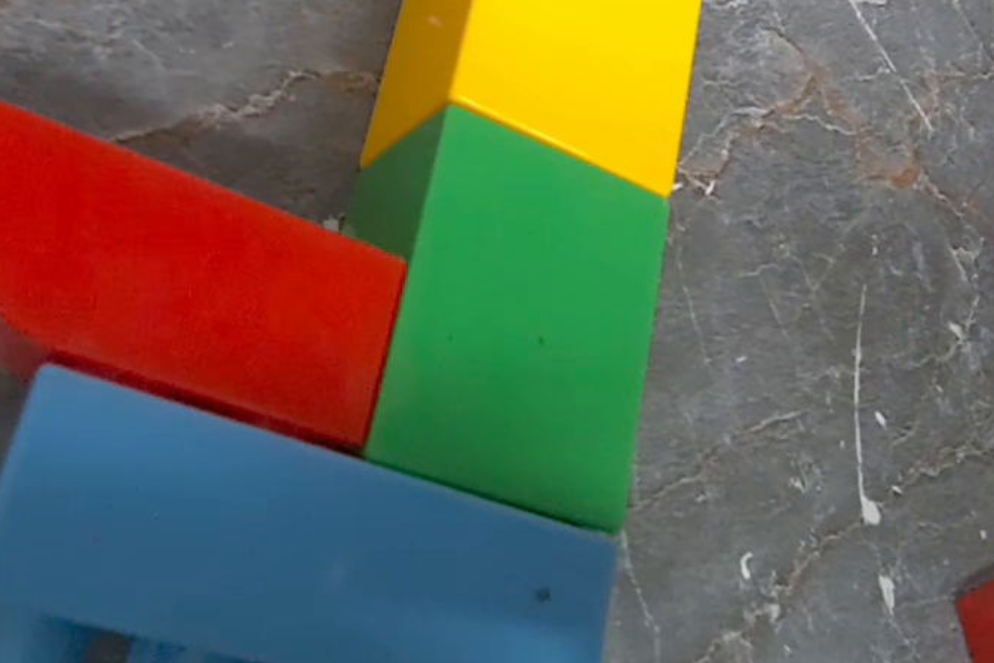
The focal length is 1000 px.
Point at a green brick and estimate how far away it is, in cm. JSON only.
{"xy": [511, 313], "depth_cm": 11.2}
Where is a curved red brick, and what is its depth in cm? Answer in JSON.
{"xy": [158, 266], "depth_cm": 9.6}
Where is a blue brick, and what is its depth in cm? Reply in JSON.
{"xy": [287, 551], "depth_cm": 9.5}
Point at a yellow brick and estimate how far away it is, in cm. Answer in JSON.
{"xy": [552, 8], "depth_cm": 12.3}
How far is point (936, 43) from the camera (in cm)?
20.4
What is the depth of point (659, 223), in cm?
12.3
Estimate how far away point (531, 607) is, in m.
0.10
